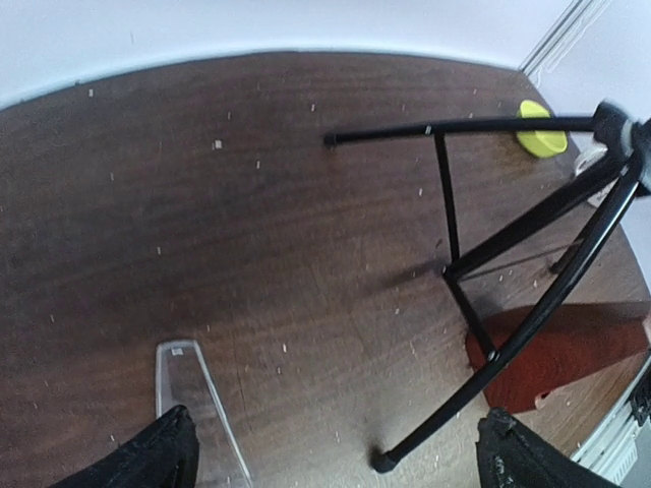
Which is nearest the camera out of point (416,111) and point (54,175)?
When point (416,111) and point (54,175) are compared by distance to the camera, the closer is point (54,175).
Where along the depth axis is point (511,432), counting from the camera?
The camera sees point (511,432) at a depth of 74 mm.
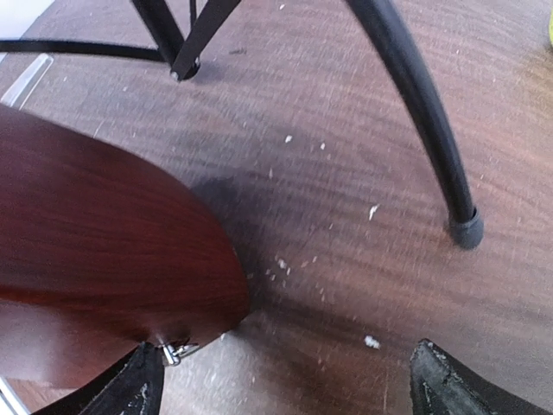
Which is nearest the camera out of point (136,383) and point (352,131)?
When point (136,383) and point (352,131) are compared by distance to the camera, the closer is point (136,383).
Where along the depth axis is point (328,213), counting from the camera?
The camera sees point (328,213) at a depth of 157 mm.
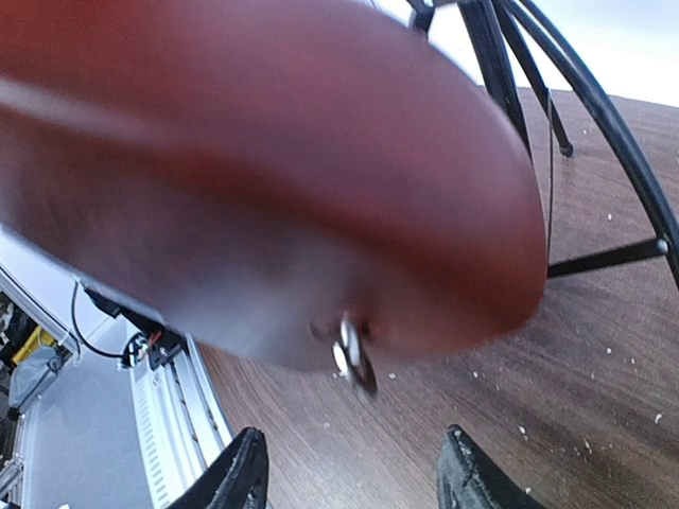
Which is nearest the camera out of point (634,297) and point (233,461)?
When point (634,297) and point (233,461) are compared by distance to the camera, the closer is point (233,461).
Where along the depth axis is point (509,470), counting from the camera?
The camera sees point (509,470) at a depth of 196 mm.
